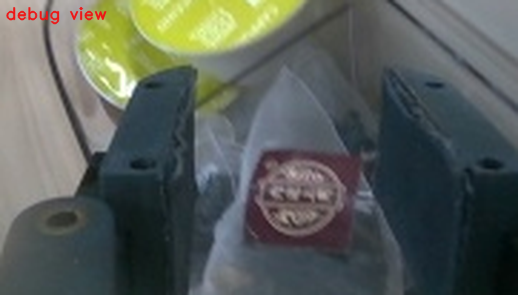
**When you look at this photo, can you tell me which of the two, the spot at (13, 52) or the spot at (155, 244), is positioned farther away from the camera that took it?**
The spot at (13, 52).

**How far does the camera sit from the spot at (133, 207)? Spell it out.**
Seventy-five millimetres.

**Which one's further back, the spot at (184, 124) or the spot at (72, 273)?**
The spot at (184, 124).

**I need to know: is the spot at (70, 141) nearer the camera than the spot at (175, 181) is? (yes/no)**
No.

